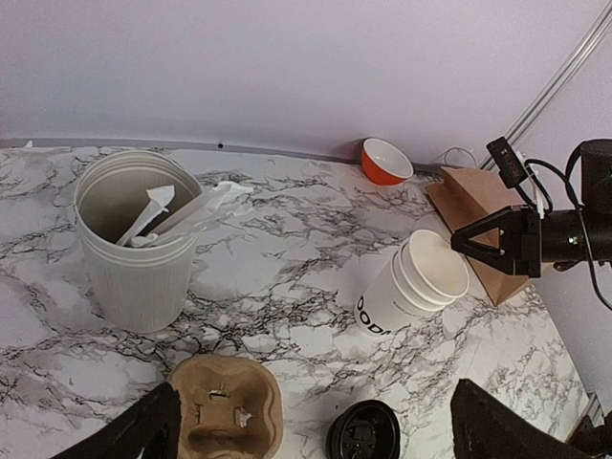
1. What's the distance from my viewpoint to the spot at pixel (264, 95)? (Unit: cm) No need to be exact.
around 51 cm
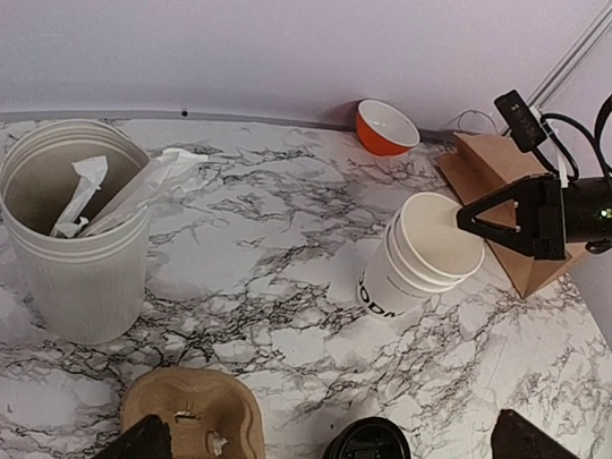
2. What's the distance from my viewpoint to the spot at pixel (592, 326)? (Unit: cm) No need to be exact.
around 61 cm
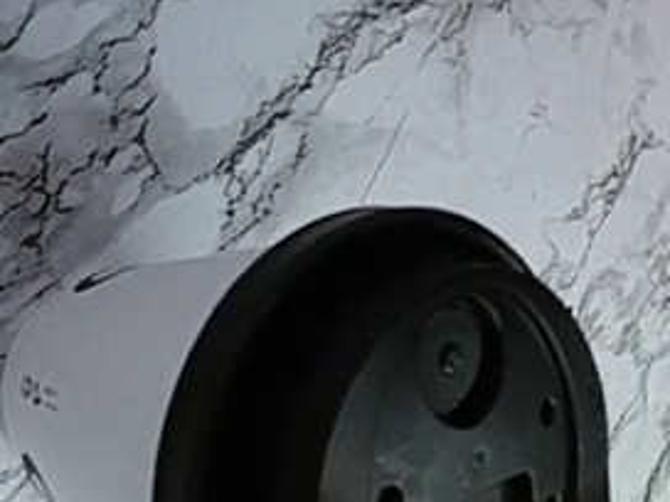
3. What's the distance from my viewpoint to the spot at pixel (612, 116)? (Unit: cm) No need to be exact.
around 39 cm
